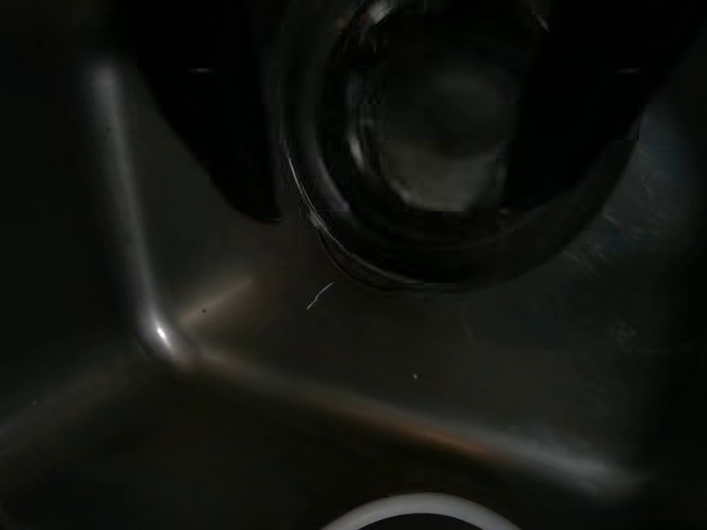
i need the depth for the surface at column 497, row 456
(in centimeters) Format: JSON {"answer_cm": 22.5}
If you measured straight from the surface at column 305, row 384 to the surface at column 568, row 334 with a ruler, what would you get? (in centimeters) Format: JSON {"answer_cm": 13.3}
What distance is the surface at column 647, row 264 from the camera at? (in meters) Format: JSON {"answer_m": 0.186}
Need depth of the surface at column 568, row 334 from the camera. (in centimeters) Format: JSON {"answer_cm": 20.7}
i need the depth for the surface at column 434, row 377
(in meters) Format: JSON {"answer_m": 0.240}
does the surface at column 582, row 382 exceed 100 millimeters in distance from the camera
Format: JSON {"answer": true}
